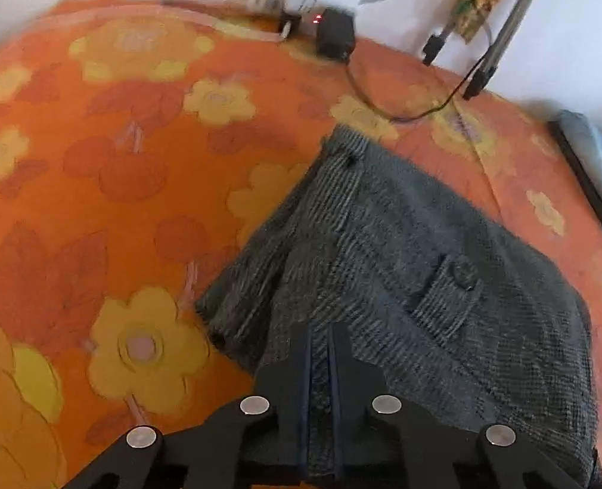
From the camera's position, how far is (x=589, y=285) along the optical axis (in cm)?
31.9

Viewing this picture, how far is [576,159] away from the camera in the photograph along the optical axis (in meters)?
0.487

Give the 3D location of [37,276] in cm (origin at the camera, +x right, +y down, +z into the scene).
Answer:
(-15.5, 1.9, 17.5)

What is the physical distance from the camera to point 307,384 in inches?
3.47

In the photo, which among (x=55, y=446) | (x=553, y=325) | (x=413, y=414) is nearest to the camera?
(x=413, y=414)

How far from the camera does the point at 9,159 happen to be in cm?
21.3

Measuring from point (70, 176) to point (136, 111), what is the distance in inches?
3.43

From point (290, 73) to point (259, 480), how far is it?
0.377m

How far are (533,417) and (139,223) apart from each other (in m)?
0.256

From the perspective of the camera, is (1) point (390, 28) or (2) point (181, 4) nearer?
(2) point (181, 4)

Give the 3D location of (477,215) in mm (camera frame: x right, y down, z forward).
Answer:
(117, -19, 223)

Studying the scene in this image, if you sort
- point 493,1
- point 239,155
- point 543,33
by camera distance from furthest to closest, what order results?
point 543,33 → point 493,1 → point 239,155

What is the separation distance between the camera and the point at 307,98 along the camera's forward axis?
1.121 feet

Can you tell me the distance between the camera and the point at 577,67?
1.539ft

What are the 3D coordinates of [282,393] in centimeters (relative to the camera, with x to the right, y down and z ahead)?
(-0.5, 3.7, 8.5)

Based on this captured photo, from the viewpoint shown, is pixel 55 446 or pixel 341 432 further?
pixel 55 446

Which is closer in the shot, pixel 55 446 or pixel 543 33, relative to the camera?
pixel 55 446

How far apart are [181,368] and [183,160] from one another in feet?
0.490

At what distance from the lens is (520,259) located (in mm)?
214

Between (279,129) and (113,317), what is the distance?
0.667ft

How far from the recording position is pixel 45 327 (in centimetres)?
16.2

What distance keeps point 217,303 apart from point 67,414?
0.333 feet

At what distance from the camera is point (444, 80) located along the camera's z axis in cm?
48.5
